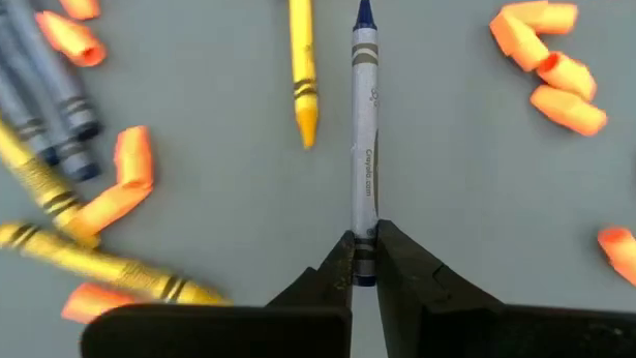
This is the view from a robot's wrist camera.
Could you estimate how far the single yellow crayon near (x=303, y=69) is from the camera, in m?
0.129 m
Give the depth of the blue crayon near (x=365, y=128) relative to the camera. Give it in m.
0.102 m
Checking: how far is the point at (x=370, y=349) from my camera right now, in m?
0.131 m
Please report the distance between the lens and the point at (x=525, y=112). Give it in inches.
5.3 in
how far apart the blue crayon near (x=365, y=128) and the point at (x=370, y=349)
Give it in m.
0.088 m
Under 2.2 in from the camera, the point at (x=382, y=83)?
no
